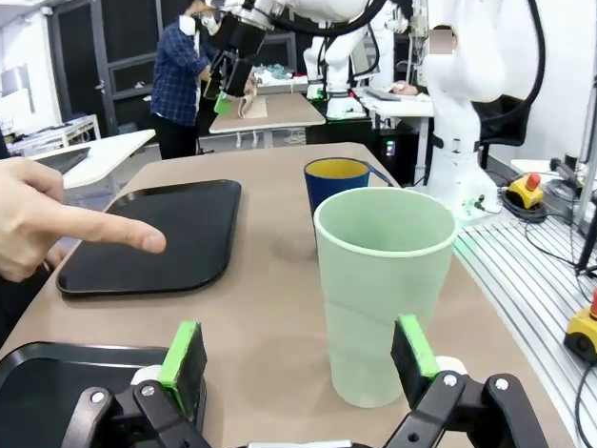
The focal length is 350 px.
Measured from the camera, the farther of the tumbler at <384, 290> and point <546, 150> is point <546, 150>.
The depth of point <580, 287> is 0.53 m.
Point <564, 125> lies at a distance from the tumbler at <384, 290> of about 3.12 m.
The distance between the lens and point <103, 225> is 0.18 m.
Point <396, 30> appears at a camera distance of 2.64 m.
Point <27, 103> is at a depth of 2.94 m.
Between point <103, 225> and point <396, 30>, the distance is 3.15 m.
